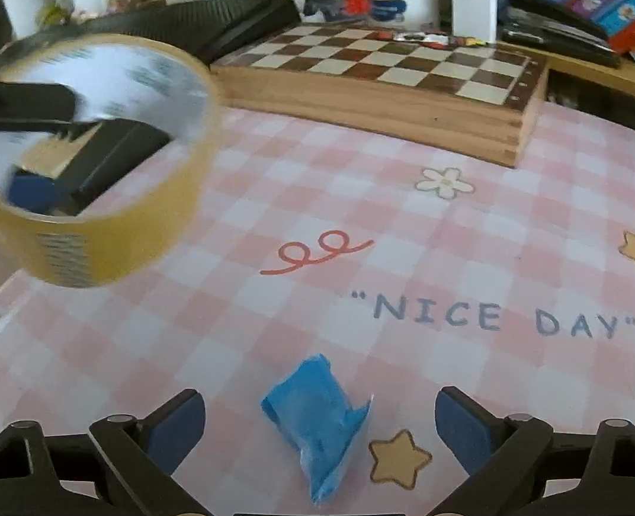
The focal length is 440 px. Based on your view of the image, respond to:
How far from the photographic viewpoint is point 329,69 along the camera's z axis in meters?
0.34

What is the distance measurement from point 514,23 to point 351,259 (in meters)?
0.33

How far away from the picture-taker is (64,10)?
0.83 meters

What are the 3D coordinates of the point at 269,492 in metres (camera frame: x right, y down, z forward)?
(-0.020, 0.094, 0.159)

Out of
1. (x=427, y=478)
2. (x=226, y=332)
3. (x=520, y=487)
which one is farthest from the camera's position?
(x=226, y=332)

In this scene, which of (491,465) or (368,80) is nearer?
(491,465)

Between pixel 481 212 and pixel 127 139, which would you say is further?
pixel 127 139

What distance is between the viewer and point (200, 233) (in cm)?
28.0

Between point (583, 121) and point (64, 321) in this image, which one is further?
point (583, 121)

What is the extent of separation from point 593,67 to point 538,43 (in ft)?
0.20

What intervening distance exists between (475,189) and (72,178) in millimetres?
331

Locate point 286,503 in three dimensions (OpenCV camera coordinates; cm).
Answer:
(-1.3, 9.7, 15.6)

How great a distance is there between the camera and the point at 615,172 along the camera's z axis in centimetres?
28.3

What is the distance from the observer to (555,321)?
0.20m

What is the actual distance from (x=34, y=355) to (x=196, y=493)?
0.14 metres

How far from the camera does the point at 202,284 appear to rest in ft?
0.81

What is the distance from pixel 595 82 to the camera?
13.65 inches

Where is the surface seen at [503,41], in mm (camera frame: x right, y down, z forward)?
(184, -220, 378)

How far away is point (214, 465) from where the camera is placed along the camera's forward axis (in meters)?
0.17

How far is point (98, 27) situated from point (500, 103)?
2.270 feet

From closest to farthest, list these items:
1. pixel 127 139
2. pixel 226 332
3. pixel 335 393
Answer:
pixel 335 393
pixel 226 332
pixel 127 139

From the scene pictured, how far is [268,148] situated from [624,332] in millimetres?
281

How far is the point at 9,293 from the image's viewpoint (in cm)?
26.7
